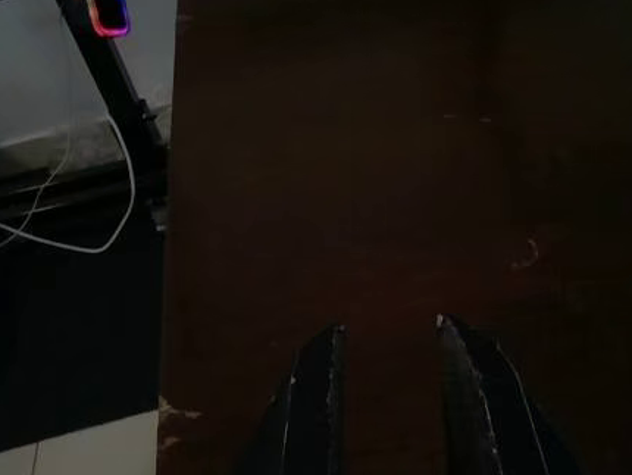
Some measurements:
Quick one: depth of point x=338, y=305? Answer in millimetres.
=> roughly 231 millimetres
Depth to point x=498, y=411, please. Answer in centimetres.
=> roughly 7.9 centimetres
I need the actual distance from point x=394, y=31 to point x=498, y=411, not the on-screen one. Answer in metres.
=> roughly 0.350 metres
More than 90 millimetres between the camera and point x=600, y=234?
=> yes
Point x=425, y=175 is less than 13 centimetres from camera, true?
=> no
